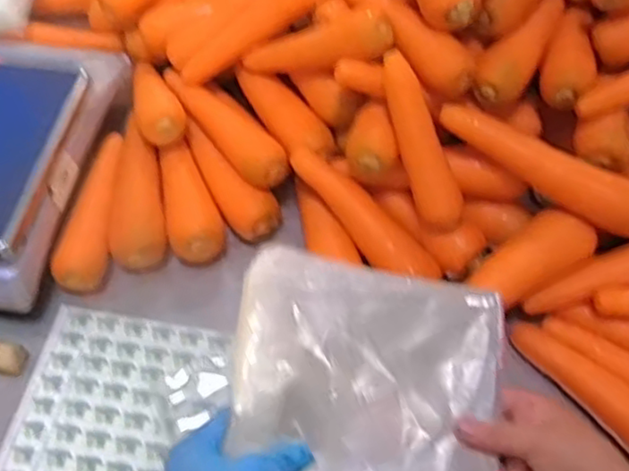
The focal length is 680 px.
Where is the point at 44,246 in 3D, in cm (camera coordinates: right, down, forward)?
(-24.6, 0.9, 61.1)

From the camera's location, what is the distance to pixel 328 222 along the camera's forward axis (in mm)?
648

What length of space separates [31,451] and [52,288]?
0.147 metres

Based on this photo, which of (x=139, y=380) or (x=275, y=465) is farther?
(x=139, y=380)

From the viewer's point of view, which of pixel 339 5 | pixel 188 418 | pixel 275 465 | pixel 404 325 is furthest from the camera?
pixel 339 5

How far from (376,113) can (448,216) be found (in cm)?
11.3

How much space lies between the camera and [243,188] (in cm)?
65.5

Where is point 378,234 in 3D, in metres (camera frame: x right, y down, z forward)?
(0.059, -0.001, 0.626)

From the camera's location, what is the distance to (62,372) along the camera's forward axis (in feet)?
1.975

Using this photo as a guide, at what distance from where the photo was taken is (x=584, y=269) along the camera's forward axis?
24.61 inches

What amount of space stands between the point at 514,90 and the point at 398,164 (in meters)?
0.120

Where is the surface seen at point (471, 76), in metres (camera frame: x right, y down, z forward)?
(0.135, -0.138, 0.582)

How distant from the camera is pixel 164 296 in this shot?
64.4 centimetres

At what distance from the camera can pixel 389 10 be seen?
0.607 metres

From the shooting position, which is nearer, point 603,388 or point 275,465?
point 275,465

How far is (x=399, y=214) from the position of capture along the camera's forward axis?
646 mm

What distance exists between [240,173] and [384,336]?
0.740 feet

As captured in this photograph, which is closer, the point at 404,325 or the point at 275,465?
the point at 275,465

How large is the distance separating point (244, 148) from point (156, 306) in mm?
172

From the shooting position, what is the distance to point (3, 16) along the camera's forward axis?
0.736 metres

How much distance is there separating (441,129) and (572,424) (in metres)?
0.264

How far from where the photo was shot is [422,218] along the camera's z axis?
63.5cm

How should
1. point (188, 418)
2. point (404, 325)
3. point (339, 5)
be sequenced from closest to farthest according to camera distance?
point (404, 325)
point (188, 418)
point (339, 5)
